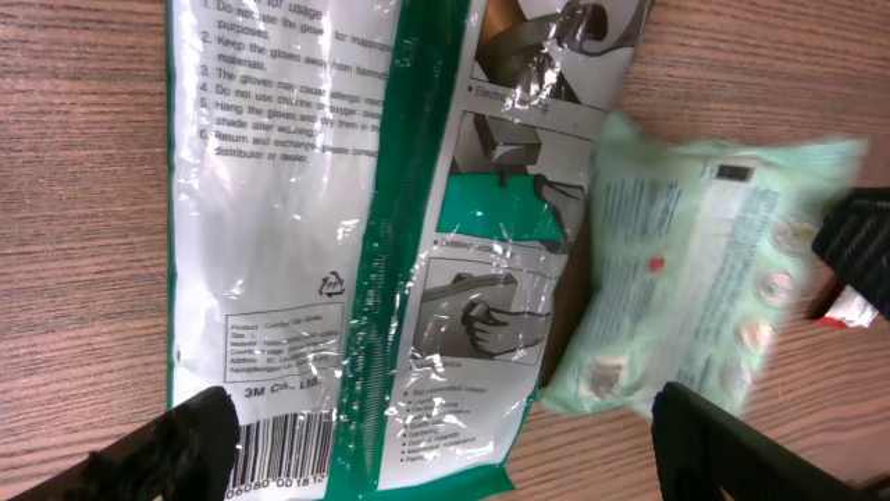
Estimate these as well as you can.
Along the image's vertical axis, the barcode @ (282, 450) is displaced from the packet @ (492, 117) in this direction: down.
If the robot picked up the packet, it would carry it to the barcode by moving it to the left in the frame.
